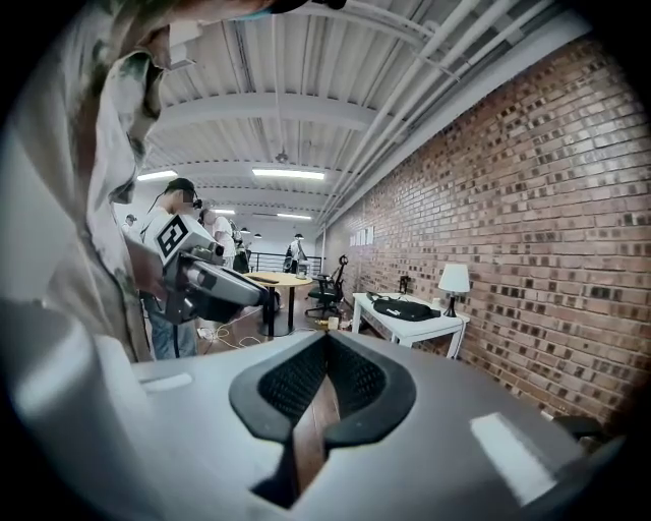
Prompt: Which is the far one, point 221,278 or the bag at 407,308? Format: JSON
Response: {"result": "bag at 407,308"}

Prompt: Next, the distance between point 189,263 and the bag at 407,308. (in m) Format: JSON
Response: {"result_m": 1.081}

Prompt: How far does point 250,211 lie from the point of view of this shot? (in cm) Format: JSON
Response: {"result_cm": 481.5}

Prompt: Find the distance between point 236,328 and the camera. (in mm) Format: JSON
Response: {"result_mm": 1842}

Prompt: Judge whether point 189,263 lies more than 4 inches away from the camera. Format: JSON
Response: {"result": true}

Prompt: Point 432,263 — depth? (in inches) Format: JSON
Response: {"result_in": 47.4}

